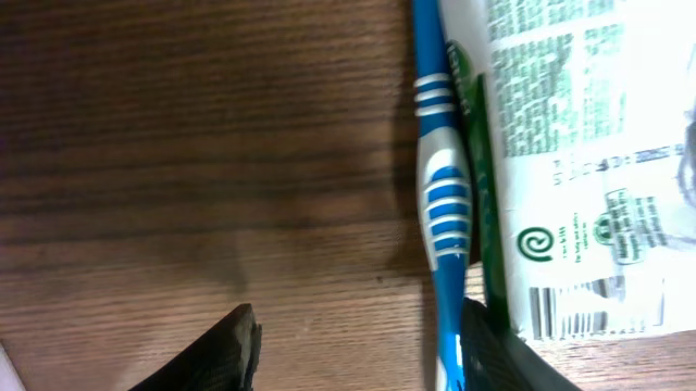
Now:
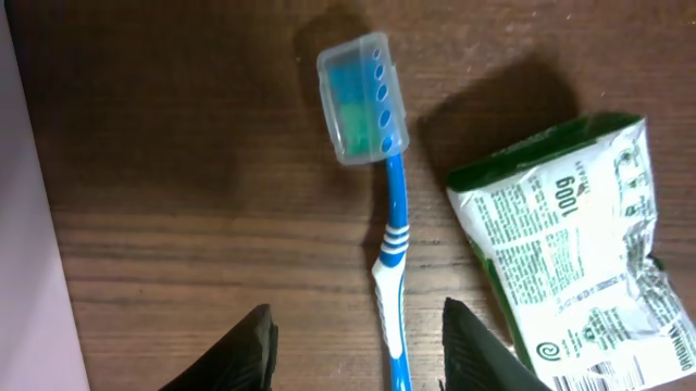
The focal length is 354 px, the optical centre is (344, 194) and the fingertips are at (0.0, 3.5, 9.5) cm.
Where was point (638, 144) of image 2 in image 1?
out of view
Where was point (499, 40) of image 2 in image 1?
out of view
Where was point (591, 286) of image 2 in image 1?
[626, 152]
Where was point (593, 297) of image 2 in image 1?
[626, 169]
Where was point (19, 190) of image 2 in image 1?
out of view
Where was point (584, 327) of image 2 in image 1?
[600, 216]
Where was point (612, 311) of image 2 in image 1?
[648, 200]
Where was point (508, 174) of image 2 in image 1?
out of view
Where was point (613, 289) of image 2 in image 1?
[659, 165]
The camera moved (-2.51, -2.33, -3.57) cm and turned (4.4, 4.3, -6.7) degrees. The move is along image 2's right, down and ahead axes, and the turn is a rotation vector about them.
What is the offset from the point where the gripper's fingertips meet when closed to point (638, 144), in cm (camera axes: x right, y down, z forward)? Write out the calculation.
Same point in image 1: out of view, so can't triangulate
Depth by eye ≈ 9.8 cm
Right of the camera = (x - centre x) × depth / focal length = (638 - 344) × 9.8 / 354 = 8.1 cm
Down from the camera = (y - centre y) × depth / focal length = (144 - 194) × 9.8 / 354 = -1.4 cm
Offset = (right, down, depth) - fingertips = (8.1, -1.4, 9.8) - (0.0, 3.5, 9.5) = (8.1, -4.9, 0.3) cm
Is that point where the fingertips would close? no
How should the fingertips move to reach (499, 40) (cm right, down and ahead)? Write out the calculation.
Same point in image 1: out of view, so can't triangulate
Depth by eye ≈ 11.9 cm
Right of the camera = (x - centre x) × depth / focal length = (499 - 344) × 11.9 / 354 = 5.2 cm
Down from the camera = (y - centre y) × depth / focal length = (40 - 194) × 11.9 / 354 = -5.2 cm
Offset = (right, down, depth) - fingertips = (5.2, -5.2, 11.9) - (0.0, 3.5, 9.5) = (5.2, -8.7, 2.4) cm
Is that point where the fingertips would close? no
